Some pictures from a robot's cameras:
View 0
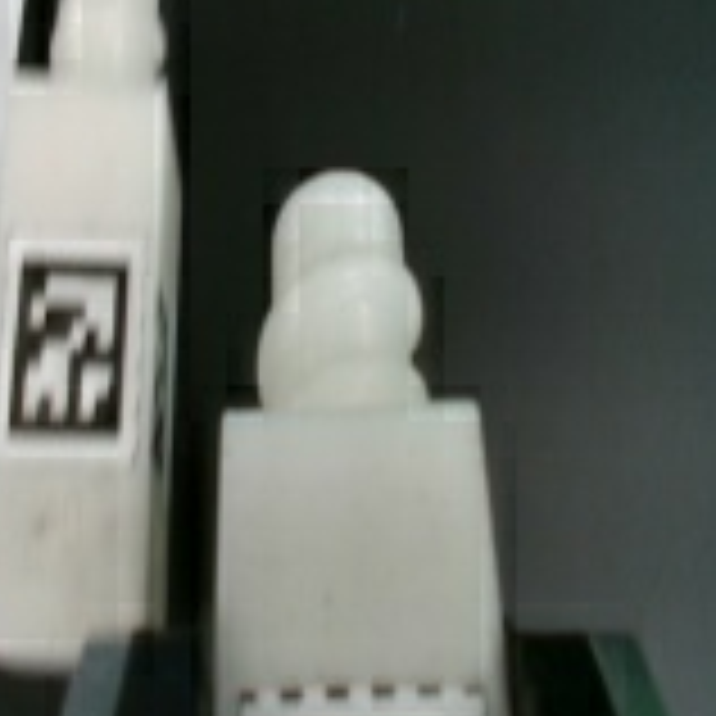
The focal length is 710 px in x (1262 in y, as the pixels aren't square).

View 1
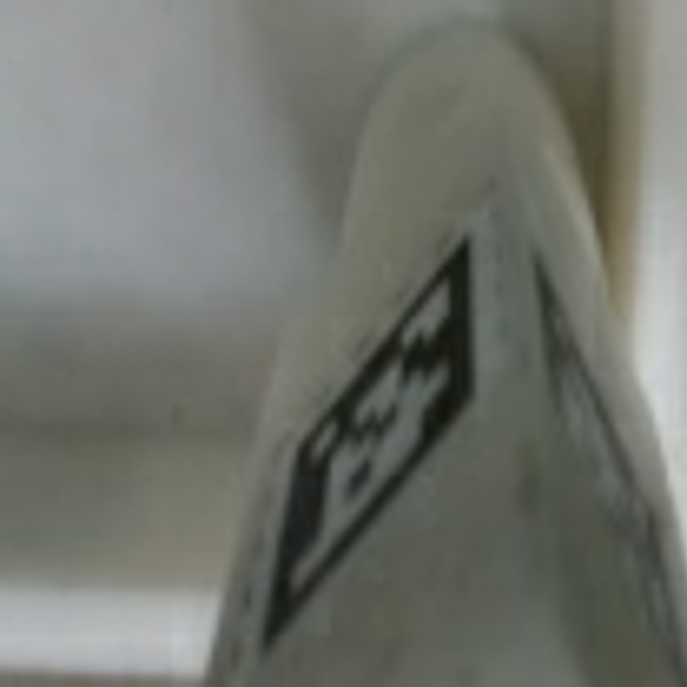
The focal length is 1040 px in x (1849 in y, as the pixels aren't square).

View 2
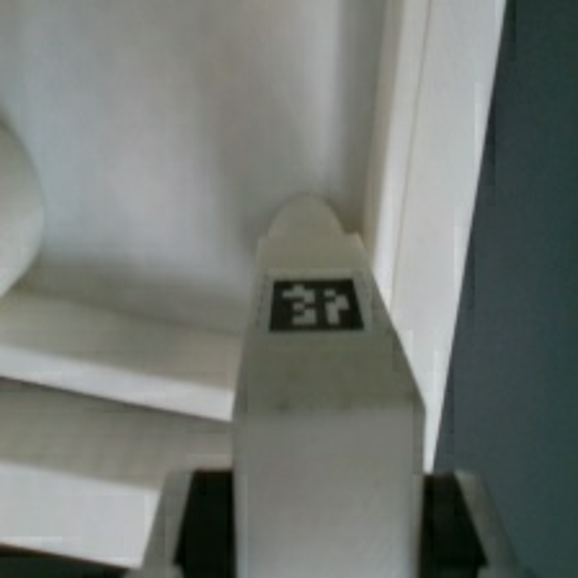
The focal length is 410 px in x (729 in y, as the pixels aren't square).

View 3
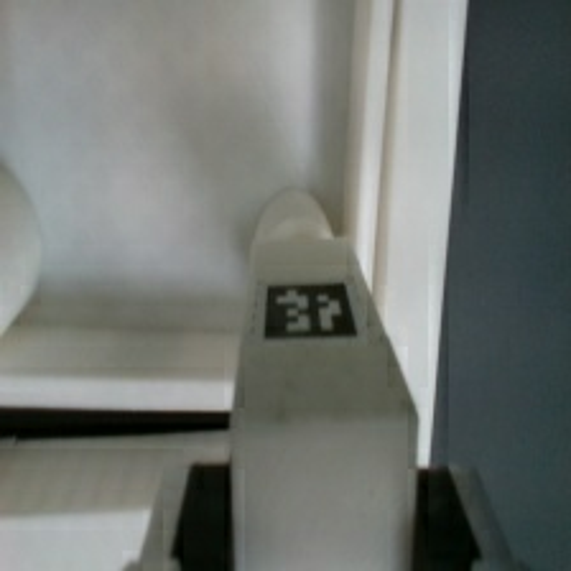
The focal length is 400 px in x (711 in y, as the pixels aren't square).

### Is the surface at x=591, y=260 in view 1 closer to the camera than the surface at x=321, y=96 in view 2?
yes

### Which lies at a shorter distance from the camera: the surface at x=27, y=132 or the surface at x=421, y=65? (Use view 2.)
the surface at x=421, y=65

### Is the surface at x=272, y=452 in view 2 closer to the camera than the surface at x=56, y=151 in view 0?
yes

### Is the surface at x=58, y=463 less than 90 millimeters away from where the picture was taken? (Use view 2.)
no

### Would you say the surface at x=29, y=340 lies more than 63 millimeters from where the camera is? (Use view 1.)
yes

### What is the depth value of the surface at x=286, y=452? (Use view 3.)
about 67 millimeters

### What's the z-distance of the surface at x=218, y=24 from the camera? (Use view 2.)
about 141 millimeters

